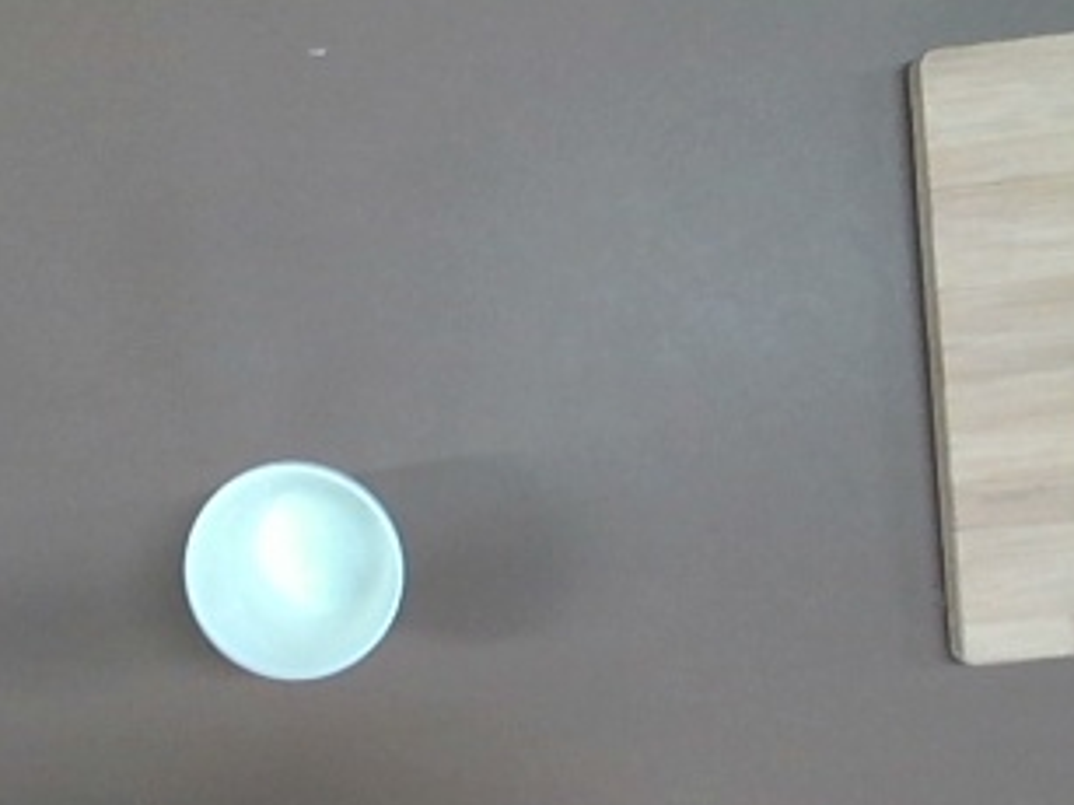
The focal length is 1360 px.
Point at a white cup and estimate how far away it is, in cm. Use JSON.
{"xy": [288, 554], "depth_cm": 49.0}
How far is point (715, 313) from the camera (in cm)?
54.0
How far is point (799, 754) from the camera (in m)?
0.56
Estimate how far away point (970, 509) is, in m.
0.53
